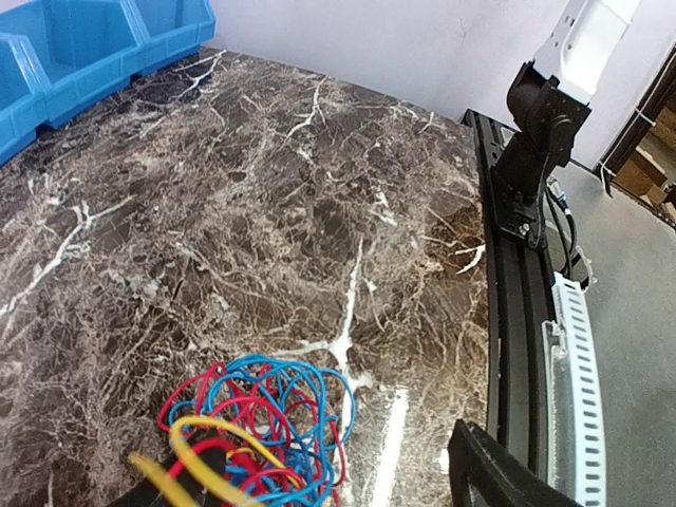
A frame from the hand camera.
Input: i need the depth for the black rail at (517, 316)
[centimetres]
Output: about 27.9 cm
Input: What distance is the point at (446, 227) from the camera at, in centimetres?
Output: about 33.1 cm
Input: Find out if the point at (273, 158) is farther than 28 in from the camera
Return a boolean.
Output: false
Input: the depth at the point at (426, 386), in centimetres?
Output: about 22.4 cm
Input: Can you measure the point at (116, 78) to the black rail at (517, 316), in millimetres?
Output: about 491 mm
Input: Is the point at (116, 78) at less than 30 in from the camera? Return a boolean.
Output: true
